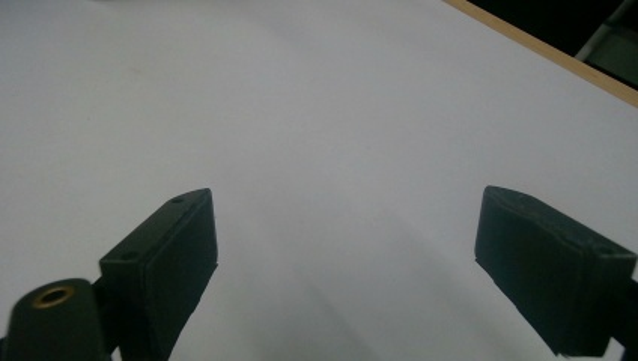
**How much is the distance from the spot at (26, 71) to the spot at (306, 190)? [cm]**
19cm.

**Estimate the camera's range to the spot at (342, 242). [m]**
0.16m.

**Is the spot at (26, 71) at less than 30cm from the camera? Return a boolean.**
True

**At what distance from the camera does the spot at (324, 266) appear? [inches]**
6in.

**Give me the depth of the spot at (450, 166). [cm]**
21cm.

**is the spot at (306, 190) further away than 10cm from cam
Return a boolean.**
True

